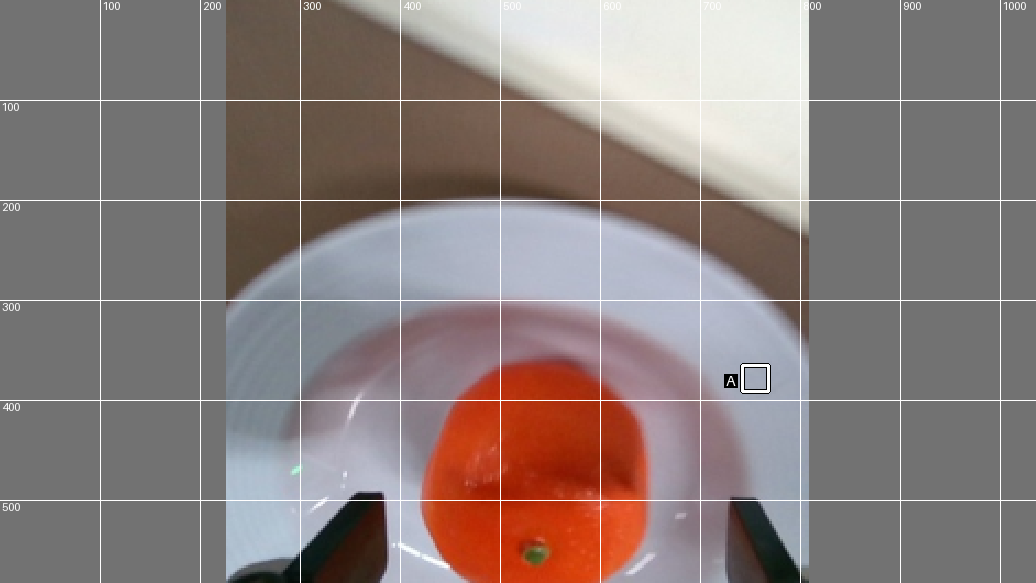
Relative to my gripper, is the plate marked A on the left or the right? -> right
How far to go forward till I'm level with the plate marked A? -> 1.9cm
